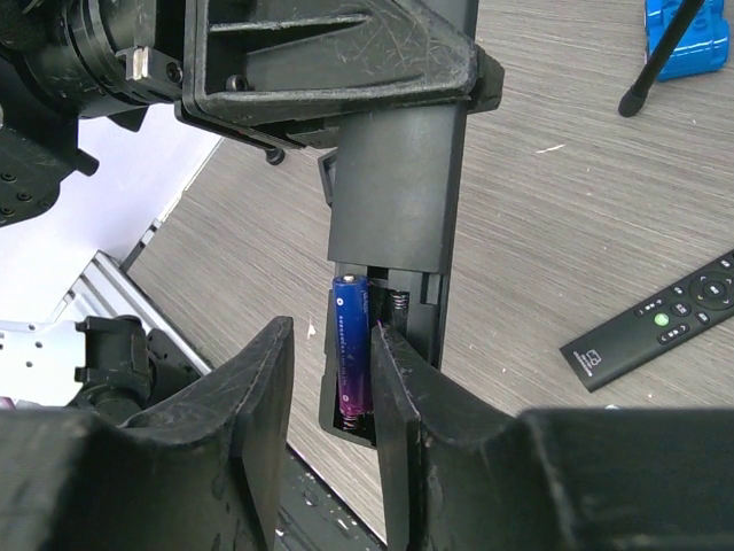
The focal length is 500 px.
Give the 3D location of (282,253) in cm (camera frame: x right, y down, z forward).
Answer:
(-9.8, -2.6, 57.1)

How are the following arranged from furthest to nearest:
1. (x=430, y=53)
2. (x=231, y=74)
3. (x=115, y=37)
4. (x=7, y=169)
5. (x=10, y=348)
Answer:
(x=10, y=348), (x=7, y=169), (x=115, y=37), (x=231, y=74), (x=430, y=53)

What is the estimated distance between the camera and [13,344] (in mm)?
382

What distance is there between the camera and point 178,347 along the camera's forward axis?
22.76 inches

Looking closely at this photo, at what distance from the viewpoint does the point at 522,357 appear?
1.360 feet

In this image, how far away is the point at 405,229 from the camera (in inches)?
5.50

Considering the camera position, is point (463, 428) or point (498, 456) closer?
point (498, 456)

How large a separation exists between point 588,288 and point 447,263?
1.039ft

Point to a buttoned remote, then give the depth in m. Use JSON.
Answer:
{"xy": [676, 316], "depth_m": 0.367}

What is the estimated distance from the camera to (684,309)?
1.200 feet

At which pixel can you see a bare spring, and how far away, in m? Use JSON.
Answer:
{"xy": [399, 302], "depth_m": 0.143}

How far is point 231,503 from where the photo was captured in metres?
0.073

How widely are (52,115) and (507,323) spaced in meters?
0.357

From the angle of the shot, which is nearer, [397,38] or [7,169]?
[397,38]

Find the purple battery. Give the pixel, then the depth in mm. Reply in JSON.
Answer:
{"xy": [351, 356], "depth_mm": 147}

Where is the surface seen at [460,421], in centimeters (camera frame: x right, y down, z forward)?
(1.4, 2.2, 7.6)

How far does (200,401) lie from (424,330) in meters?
0.072

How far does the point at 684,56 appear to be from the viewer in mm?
427

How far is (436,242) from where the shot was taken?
0.137m

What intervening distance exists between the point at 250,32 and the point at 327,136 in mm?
42
